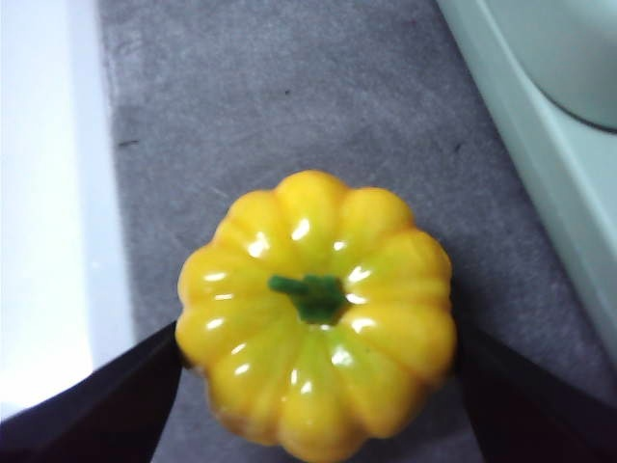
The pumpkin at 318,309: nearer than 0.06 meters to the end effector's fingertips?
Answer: Yes
